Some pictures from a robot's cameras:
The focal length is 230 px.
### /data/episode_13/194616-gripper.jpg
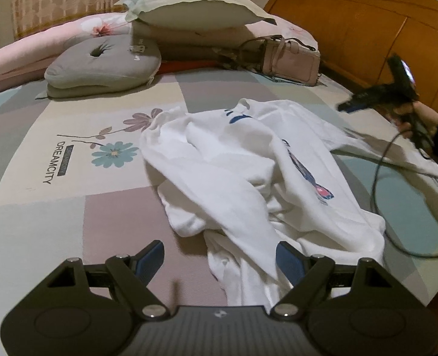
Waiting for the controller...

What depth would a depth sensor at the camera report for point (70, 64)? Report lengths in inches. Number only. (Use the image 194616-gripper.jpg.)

16.1

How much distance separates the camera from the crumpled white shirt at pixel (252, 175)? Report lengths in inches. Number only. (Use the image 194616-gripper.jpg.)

8.3

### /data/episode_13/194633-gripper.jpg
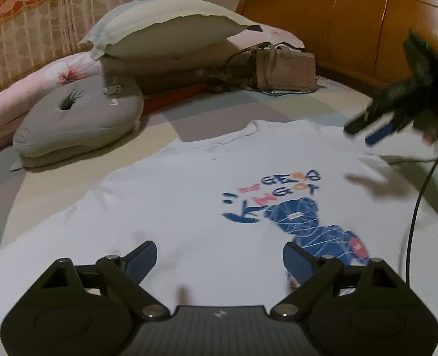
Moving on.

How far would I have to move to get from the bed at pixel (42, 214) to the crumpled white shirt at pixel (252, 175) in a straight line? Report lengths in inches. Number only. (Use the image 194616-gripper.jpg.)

9.9

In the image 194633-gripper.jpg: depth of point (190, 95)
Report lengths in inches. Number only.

23.5

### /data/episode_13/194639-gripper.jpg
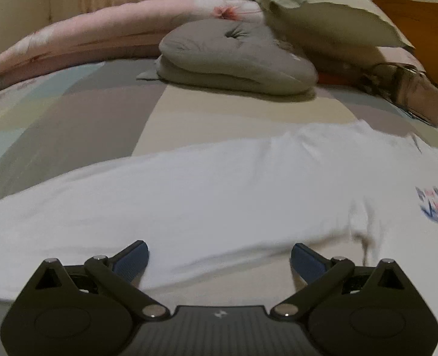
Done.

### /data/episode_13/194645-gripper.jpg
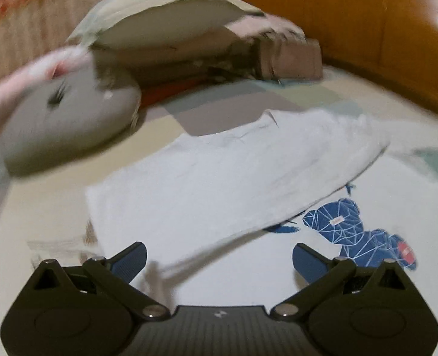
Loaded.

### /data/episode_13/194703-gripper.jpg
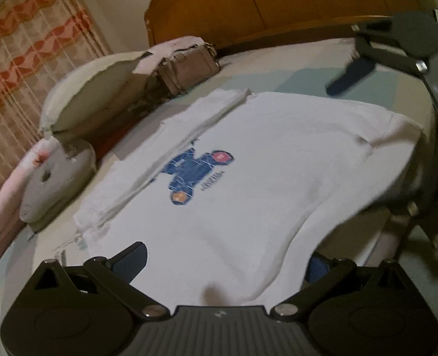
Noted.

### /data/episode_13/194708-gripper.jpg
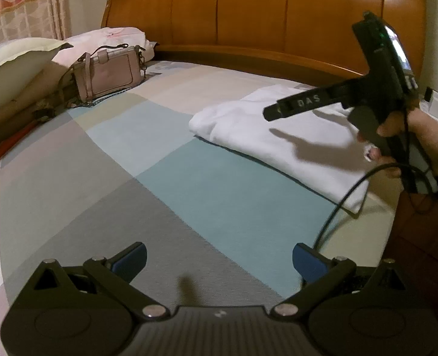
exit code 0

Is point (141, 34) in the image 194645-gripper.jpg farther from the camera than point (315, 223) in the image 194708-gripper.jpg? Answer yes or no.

Yes.

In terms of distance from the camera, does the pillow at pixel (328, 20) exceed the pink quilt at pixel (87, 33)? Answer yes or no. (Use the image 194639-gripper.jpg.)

No.

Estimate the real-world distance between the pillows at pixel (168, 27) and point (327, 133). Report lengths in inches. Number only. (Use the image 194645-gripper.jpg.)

15.8

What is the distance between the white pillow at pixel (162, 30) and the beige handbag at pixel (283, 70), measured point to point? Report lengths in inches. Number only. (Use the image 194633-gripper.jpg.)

14.6

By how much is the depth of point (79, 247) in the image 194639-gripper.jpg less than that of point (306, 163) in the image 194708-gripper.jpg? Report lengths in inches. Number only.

5.1

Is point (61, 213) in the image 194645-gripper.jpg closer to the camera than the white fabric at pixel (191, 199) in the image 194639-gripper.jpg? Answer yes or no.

No.

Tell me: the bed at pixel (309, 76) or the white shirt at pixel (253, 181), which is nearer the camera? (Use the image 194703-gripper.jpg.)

white shirt

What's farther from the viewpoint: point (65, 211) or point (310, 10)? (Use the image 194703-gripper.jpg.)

point (310, 10)

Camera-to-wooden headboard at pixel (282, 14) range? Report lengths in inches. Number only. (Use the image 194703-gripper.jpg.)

26.3

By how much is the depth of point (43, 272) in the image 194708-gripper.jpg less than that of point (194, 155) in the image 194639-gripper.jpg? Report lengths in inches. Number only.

6.0

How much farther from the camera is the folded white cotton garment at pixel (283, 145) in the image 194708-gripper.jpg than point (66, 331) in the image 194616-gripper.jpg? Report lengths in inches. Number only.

9.7

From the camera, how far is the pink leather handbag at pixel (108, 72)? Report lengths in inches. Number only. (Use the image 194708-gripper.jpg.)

21.9

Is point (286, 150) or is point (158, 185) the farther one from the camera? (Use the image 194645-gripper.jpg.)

point (286, 150)

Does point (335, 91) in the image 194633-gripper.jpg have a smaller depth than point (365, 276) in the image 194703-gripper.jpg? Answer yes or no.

No.

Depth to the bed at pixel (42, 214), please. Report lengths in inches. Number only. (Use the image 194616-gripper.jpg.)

8.3

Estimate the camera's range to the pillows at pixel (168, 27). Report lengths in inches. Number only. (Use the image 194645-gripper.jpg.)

16.3

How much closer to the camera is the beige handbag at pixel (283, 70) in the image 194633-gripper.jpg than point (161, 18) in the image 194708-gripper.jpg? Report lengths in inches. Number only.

6.7

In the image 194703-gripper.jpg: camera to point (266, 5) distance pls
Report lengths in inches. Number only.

26.8

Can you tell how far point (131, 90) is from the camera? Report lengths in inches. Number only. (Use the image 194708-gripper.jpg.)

22.9

